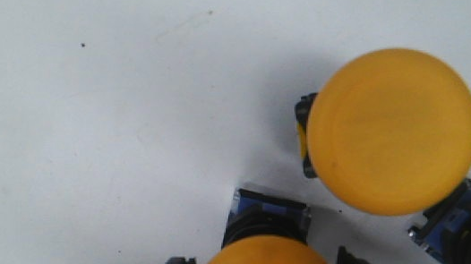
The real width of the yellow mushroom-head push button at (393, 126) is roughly four centimetres.
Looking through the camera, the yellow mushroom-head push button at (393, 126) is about ten centimetres away.
